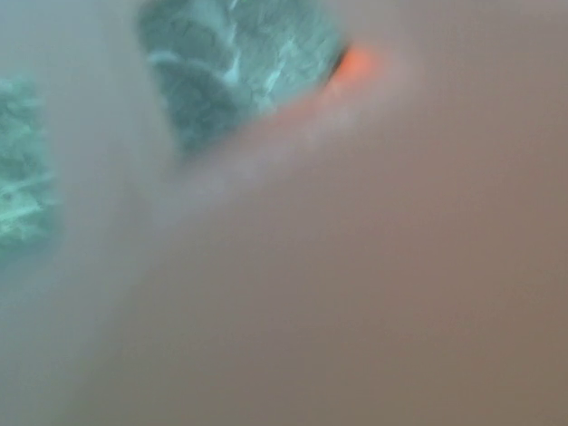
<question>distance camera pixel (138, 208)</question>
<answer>12.0 cm</answer>
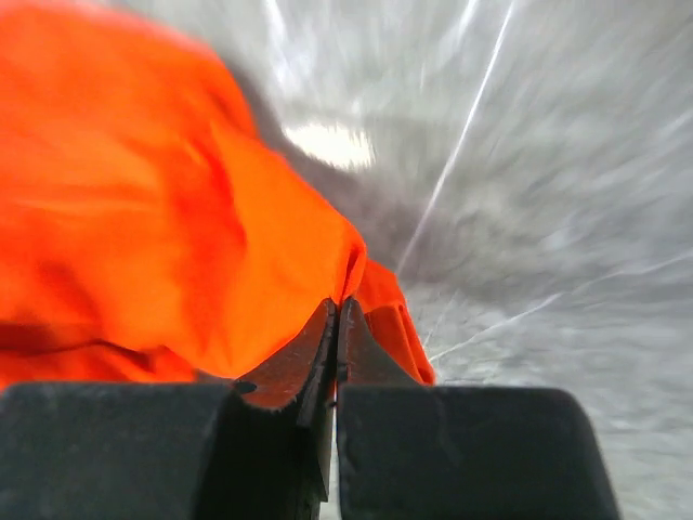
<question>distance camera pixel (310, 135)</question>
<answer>24.8 cm</answer>
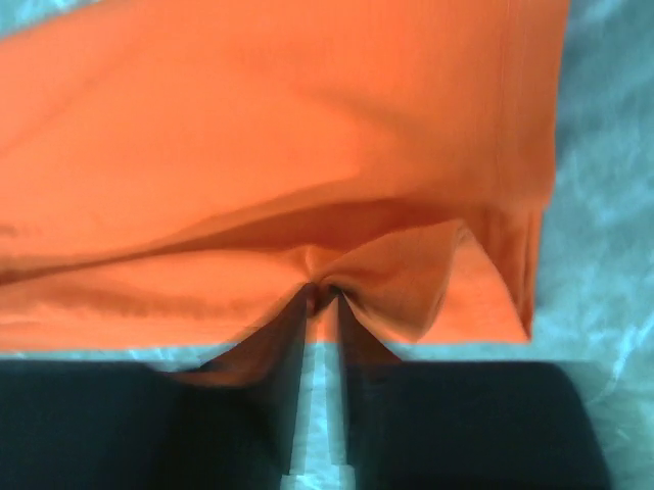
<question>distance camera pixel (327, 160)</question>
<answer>17.5 cm</answer>
